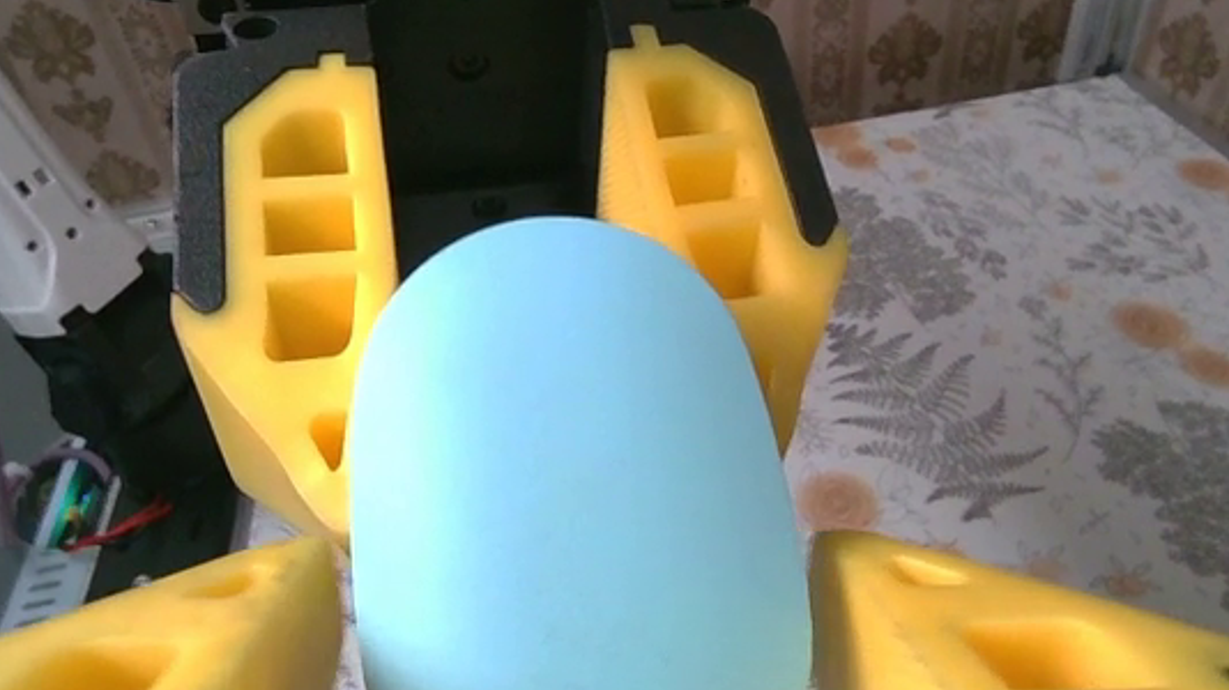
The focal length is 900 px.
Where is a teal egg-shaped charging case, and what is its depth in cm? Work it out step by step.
Pixel: (581, 571)
Edges: (353, 503), (790, 503)
Span in the image = 790 - 353 = 437 px
Physical span: about 4.0 cm
Distance = focal length * physical span / span in the image = 900 * 4.0 / 437 = 8.2 cm
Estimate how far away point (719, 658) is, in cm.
7.5
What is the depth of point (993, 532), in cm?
44.8
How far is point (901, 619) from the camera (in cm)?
7.3
